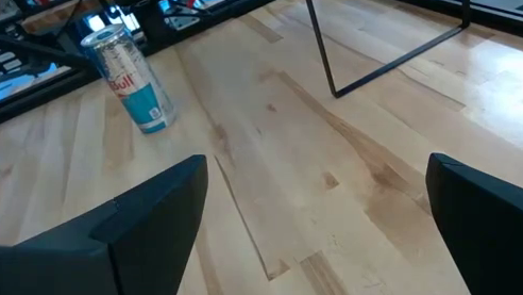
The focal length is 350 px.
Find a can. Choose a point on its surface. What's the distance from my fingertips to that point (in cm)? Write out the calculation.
Where the fingertips would meet: at (322, 175), depth: about 10.9 cm
Can: at (114, 52), depth: about 38.4 cm
Ahead = object depth - fingertip depth = 38.4 - 10.9 = 27.5 cm
Right of the fingertips: about -20.6 cm
Down from the fingertips: about -9.0 cm
Distance = sqrt(ahead^2 + right^2 + down^2) = sqrt(27.5^2 + (-20.6)^2 + (-9.0)^2) = 35.5 cm
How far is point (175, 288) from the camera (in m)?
0.083
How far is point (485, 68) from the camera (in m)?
0.363
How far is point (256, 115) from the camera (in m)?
0.418
